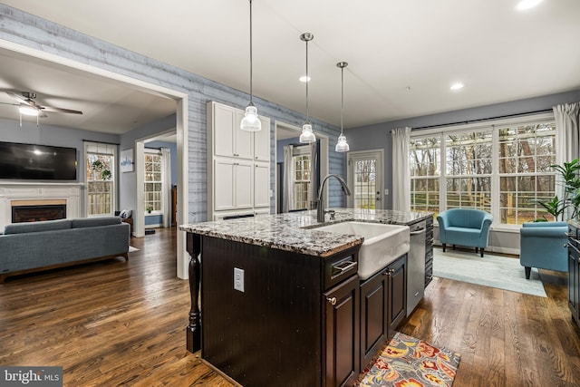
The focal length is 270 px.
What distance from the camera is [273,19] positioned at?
94.3 inches

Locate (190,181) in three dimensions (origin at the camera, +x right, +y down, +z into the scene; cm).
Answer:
(-126, -15, 342)

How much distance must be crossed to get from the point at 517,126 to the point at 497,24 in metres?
3.03

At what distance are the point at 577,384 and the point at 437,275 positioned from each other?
6.67ft

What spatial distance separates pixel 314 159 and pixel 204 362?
534cm

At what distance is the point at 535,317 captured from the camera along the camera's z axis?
2.42 metres

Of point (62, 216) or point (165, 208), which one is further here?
point (165, 208)

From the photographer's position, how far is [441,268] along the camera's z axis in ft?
12.8

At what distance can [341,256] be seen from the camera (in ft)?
4.35

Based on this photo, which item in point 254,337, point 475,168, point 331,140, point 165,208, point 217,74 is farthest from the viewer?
point 165,208

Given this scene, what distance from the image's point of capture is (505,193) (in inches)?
190

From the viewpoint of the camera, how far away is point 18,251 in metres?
3.34

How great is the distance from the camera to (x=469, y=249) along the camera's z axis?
497 cm

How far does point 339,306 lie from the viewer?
1.30 meters

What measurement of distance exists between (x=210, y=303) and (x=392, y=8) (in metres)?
2.67

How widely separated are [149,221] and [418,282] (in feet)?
25.2

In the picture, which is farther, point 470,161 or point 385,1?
point 470,161

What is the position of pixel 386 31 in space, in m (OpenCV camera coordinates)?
(0.92, -1.54, 2.57)

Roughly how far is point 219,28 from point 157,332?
107 inches

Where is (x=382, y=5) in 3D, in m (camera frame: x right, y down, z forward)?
(0.76, -1.54, 2.21)

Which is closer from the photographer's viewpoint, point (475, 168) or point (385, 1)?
point (385, 1)

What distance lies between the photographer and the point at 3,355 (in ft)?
6.04

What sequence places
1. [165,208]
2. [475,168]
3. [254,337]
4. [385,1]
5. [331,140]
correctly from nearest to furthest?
1. [254,337]
2. [385,1]
3. [475,168]
4. [331,140]
5. [165,208]
